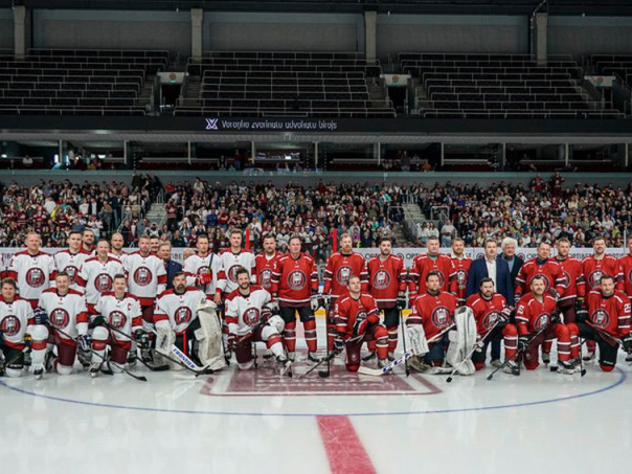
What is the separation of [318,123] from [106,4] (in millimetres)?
12661

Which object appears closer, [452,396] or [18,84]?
[452,396]

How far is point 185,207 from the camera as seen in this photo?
2317cm

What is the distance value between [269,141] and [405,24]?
9535mm

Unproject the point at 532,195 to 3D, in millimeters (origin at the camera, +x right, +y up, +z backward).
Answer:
(7875, 1527, -25999)

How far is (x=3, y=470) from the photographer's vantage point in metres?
4.97

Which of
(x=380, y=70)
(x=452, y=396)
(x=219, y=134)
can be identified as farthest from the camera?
(x=380, y=70)

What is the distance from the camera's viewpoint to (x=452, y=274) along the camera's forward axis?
992 centimetres

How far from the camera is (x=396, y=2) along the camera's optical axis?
31.6 metres

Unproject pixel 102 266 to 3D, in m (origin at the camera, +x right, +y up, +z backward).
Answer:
(-2.85, -0.39, -9.33)

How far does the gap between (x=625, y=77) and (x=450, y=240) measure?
15810 mm

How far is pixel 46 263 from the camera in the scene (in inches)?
363

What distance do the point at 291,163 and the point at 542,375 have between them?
20272 millimetres

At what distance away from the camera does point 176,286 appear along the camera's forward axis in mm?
9046

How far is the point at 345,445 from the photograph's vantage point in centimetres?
565

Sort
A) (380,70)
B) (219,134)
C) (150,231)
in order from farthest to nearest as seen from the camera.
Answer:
(380,70) > (219,134) > (150,231)

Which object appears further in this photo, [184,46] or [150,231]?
[184,46]

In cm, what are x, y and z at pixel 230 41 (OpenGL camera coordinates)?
(-388, 889, -3200)

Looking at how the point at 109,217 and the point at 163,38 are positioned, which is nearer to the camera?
the point at 109,217

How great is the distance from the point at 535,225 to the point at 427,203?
3572 mm

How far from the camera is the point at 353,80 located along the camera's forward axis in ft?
96.6

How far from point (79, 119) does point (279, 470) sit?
22.6 m

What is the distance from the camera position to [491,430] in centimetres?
616
